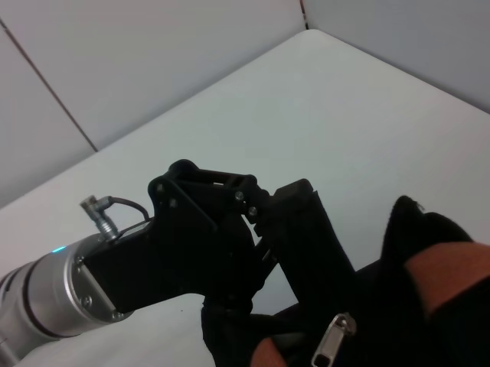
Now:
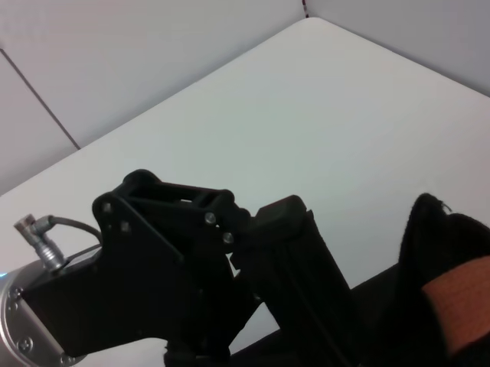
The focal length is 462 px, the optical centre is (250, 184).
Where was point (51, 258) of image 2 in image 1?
[108, 230]
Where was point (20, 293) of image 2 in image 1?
[81, 259]
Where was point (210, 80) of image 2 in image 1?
[218, 88]
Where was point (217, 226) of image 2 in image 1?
[244, 202]
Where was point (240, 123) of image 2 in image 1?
[247, 127]
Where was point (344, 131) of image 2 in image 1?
[342, 133]
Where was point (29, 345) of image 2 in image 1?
[89, 302]
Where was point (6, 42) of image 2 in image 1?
[34, 53]
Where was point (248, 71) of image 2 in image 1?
[253, 79]
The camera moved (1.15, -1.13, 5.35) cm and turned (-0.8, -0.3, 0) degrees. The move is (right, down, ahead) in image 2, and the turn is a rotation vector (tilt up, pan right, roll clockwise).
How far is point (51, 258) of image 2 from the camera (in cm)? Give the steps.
Match in image 1: (108, 230)
Lens distortion: small
Without the rotation = (108, 230) rotated by (0.8, 0.3, 0) degrees = (111, 223)
Disparity in x = 111 - 51 = 60 px
Pixels from centre = 111 - 250 = -139 px
Depth = (focal length * move right - pixels from centre * move ahead) / disparity = (462 * 1.15 - (-139) * 5.35) / 60 = (531.3 - (-743.65)) / 60 = 1274.95 / 60 = 21.2 cm
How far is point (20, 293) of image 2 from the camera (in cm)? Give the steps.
Match in image 1: (81, 259)
Lens distortion: small
Without the rotation = (81, 259) rotated by (0.8, 0.3, 0) degrees = (84, 252)
Disparity in x = 84 - 20 = 64 px
Pixels from centre = 84 - 250 = -166 px
Depth = (focal length * move right - pixels from centre * move ahead) / disparity = (462 * 1.15 - (-166) * 5.35) / 64 = (531.3 - (-888.1)) / 64 = 1419.4 / 64 = 22.2 cm
